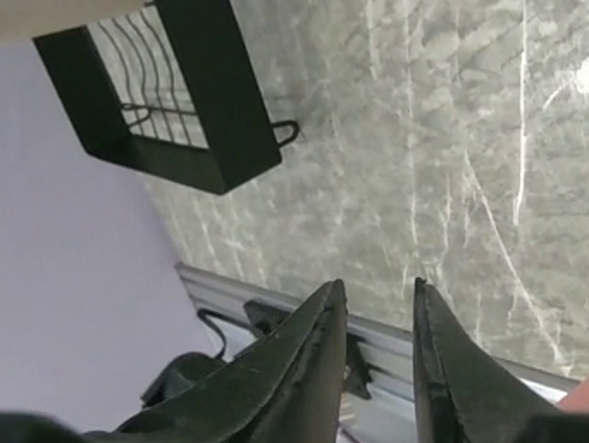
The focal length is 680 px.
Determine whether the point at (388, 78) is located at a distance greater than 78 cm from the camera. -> no
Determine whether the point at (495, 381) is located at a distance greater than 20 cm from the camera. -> no
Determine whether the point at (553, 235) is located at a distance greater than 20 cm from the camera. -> yes
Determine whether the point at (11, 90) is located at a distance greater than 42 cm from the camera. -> yes
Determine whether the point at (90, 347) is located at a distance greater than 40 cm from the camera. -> yes
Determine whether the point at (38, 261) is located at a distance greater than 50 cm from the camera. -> yes
